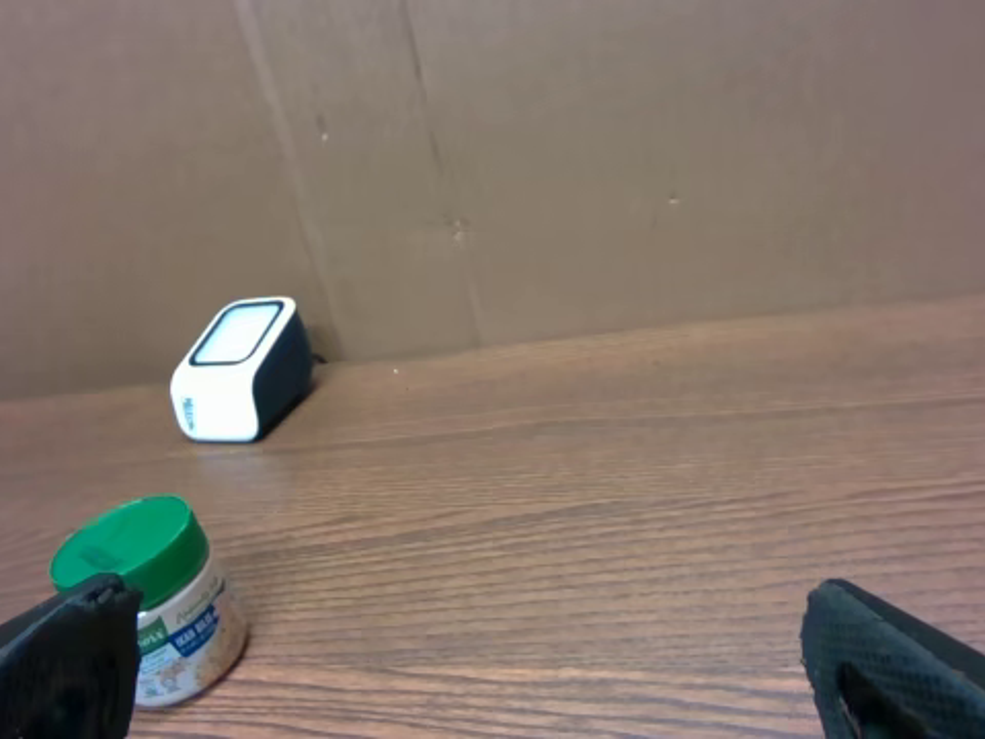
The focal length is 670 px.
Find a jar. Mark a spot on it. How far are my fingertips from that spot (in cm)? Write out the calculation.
Where the fingertips would meet: at (485, 611), depth ≈ 9.5 cm
Jar: at (144, 542), depth ≈ 31.3 cm
Forward = object depth - fingertip depth = 31.3 - 9.5 = 21.8 cm
Right of the fingertips ≈ -16.2 cm
Down from the fingertips ≈ 4.9 cm
Distance = √(forward² + right² + down²) = √(21.8² + (-16.2)² + 4.9²) = 27.6 cm
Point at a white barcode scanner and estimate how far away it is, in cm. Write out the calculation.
Position in the image: (239, 382)
Edges: (175, 369), (310, 369)
Size in the image = 310 - 175 = 135 px
Actual size ≈ 11.6 cm
Distance = focal length × actual size / size in the image = 670 × 11.6 / 135 = 57.6 cm
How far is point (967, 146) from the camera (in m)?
0.508
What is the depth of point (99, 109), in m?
0.633
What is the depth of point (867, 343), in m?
0.512
